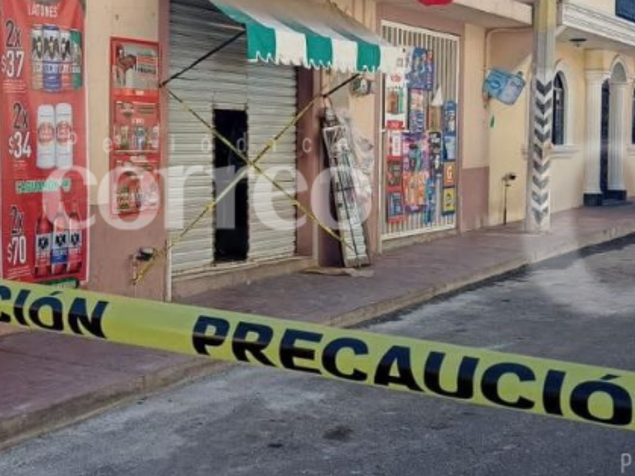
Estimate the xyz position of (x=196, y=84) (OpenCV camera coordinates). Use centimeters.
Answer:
(-130, -164, 1074)

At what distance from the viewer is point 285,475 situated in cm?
527

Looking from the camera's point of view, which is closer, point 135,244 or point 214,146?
point 135,244

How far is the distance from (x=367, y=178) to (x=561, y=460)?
760 cm

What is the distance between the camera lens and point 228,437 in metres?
5.96

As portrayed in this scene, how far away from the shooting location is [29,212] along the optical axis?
8.27 m

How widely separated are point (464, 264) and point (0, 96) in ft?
22.7

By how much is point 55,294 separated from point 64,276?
566 cm

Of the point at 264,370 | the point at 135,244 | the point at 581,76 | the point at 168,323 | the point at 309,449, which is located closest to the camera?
the point at 168,323

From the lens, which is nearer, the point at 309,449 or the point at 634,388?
the point at 634,388

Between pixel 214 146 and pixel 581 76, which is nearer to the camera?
pixel 214 146

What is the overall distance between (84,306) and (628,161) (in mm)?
24255

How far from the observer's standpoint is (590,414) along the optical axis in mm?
2424

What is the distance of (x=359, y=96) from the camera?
13.2 m

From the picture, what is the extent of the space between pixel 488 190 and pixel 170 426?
12.4 meters

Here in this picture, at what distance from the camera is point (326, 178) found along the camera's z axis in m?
12.5

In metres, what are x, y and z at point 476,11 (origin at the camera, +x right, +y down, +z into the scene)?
(2.33, -3.35, 15.19)

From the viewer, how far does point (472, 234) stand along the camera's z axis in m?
16.7

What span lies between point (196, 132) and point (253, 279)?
1.86 m

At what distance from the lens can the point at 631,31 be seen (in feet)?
72.1

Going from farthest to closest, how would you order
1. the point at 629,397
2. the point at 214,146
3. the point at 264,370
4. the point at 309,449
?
the point at 214,146 → the point at 264,370 → the point at 309,449 → the point at 629,397

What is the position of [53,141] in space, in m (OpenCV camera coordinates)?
(-2.24, -0.81, 8.44)

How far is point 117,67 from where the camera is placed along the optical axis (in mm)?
9170
